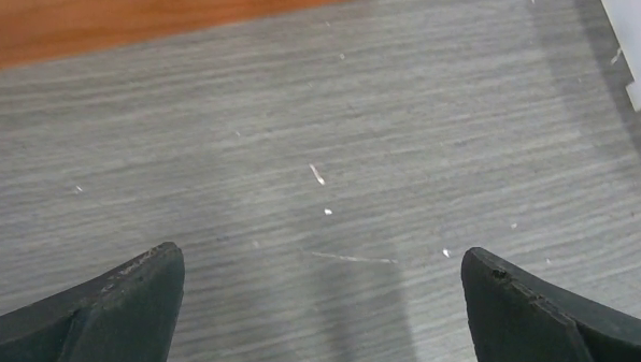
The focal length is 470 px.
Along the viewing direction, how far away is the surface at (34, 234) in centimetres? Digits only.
18.8
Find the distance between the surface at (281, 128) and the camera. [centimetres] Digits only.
21.5
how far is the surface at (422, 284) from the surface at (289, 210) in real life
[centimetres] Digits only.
6.6
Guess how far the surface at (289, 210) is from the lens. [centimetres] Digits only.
20.3
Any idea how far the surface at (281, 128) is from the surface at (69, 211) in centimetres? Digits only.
9.6
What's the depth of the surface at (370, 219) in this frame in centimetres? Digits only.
20.5
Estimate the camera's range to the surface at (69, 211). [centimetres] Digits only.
19.2
